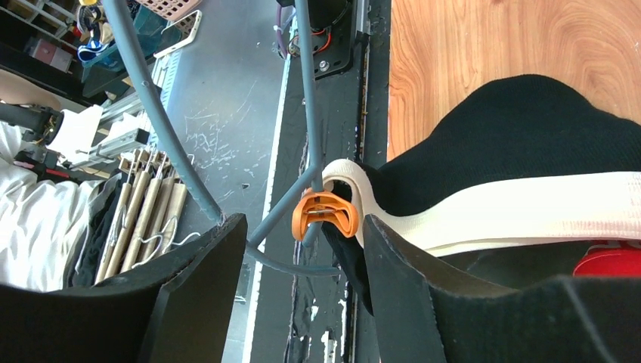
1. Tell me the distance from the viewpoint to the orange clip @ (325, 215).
0.185 m
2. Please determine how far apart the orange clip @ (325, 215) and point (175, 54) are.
0.720 m
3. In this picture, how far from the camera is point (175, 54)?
0.745 m
